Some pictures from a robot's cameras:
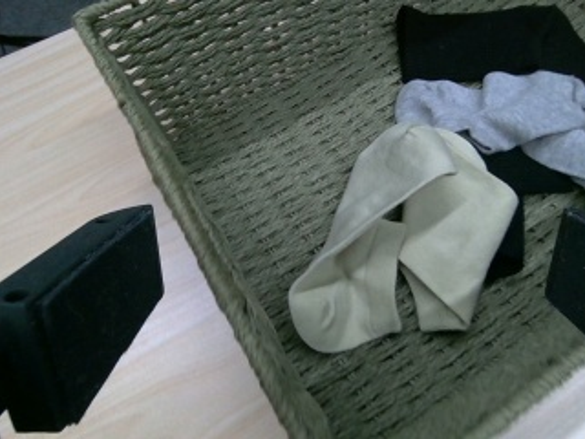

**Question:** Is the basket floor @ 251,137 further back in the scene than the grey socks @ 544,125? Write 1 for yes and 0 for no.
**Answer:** 1

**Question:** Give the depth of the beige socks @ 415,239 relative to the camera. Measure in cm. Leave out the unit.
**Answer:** 23.9

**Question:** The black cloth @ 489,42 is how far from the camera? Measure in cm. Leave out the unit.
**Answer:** 31.2

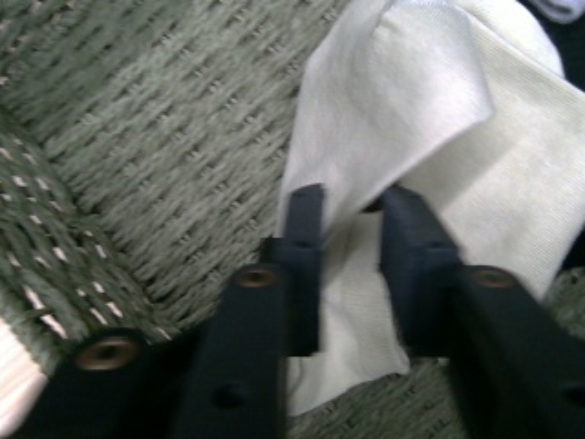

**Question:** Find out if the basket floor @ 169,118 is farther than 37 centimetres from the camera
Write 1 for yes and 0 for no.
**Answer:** 0

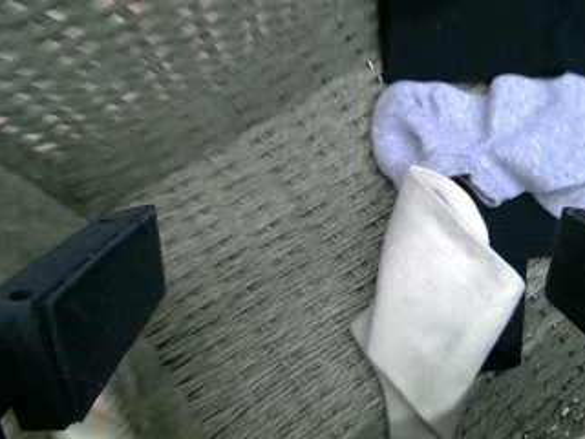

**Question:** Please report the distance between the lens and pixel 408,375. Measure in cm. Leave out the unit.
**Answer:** 18.2

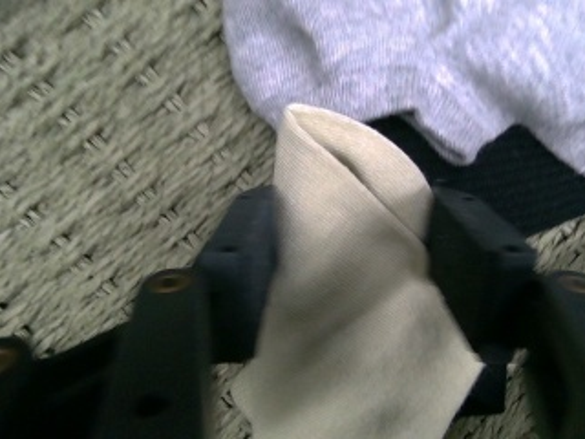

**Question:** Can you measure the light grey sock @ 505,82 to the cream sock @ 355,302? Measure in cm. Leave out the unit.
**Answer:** 7.0

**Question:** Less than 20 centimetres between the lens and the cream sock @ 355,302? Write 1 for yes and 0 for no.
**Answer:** 1

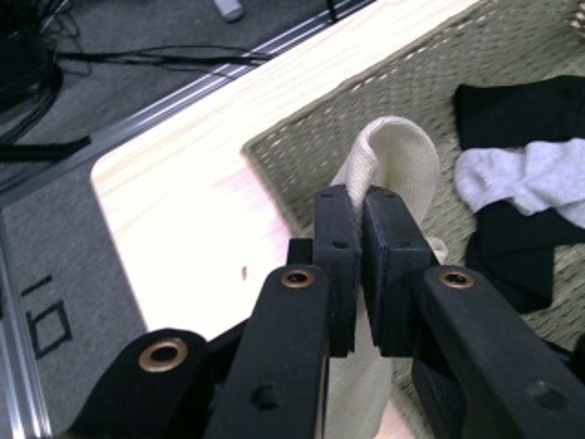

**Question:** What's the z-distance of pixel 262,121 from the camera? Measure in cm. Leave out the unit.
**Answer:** 46.5

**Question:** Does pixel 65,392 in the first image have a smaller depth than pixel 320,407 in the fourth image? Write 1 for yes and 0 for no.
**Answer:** 1

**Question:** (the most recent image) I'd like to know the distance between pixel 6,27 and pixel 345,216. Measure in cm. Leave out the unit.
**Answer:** 187.9

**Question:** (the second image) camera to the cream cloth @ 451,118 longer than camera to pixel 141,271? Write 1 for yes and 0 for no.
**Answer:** 0

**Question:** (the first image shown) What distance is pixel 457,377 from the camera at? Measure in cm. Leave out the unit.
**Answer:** 22.5

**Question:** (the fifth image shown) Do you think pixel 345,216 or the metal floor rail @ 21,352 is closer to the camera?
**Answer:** pixel 345,216

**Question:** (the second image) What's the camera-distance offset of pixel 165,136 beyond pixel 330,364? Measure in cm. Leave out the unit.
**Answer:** 2.9

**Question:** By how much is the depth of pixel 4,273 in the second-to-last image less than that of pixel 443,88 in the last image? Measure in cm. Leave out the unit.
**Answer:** 26.4

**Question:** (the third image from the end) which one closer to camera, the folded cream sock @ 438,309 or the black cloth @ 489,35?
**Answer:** folded cream sock

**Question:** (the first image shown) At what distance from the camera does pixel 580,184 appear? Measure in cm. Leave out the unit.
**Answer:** 24.9

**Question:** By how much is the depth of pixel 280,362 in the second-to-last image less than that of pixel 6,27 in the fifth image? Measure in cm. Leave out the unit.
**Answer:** 140.9

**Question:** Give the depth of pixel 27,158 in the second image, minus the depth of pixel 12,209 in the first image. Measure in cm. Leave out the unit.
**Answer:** -14.3

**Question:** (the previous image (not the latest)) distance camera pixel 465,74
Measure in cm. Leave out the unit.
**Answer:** 10.3

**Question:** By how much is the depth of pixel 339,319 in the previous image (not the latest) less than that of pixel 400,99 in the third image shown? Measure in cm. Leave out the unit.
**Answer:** 11.4

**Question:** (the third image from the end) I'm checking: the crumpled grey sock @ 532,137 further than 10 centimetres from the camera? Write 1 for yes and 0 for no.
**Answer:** 1

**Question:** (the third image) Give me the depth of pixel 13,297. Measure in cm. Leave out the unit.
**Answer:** 6.1

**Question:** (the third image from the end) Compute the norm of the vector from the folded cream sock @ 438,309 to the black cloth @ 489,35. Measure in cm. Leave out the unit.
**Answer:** 16.8

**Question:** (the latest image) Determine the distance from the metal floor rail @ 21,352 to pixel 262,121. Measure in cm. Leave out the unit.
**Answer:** 108.5

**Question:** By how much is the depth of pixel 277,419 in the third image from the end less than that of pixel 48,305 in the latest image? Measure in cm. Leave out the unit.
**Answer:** 97.3

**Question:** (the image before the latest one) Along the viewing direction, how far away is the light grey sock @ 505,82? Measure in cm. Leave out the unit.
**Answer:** 10.1

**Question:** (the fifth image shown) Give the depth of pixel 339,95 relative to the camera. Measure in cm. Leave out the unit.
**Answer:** 32.2

